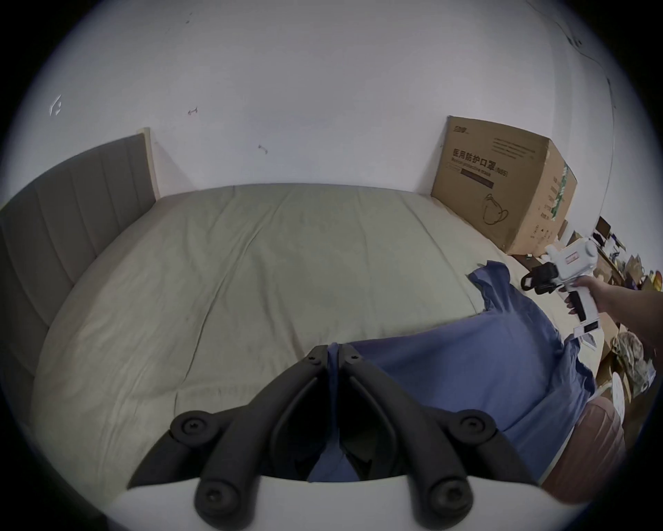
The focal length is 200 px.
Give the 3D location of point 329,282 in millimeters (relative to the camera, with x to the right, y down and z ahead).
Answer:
(-3, 30, 355)

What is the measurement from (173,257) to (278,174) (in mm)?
636

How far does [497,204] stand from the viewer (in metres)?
0.595

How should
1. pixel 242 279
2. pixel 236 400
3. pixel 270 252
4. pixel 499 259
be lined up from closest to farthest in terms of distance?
pixel 236 400, pixel 242 279, pixel 270 252, pixel 499 259

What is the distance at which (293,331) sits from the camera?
0.879ft

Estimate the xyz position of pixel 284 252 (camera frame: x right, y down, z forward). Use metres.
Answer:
(-0.103, -0.029, 0.413)

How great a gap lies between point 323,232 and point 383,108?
28.89 inches

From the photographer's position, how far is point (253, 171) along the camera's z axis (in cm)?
79.8

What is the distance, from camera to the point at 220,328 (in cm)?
25.2

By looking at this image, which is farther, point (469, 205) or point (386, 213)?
point (469, 205)

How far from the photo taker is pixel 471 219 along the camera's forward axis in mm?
752

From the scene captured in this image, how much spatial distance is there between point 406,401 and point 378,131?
1.023 meters

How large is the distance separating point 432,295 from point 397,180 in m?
0.815

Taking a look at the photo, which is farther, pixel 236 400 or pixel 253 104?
pixel 253 104

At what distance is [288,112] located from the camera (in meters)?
0.665

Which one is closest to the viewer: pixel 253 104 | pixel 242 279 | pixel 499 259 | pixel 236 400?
pixel 236 400

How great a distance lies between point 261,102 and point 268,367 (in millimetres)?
938

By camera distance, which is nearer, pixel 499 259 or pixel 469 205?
pixel 499 259

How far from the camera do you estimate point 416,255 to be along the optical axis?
1.508 feet

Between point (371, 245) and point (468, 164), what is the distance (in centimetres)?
75.3

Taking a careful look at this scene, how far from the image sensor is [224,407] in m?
0.169

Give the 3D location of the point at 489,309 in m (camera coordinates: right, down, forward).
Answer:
(0.333, 0.092, 0.322)

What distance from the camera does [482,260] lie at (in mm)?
490
